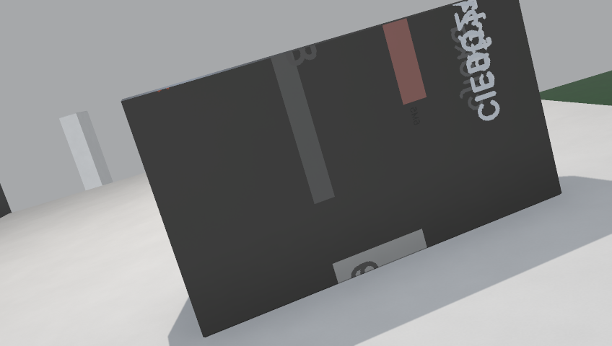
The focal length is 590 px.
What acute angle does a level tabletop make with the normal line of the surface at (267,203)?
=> Around 0°.
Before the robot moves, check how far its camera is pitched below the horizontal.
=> Around 10°.
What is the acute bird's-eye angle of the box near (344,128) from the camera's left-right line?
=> Around 17°.
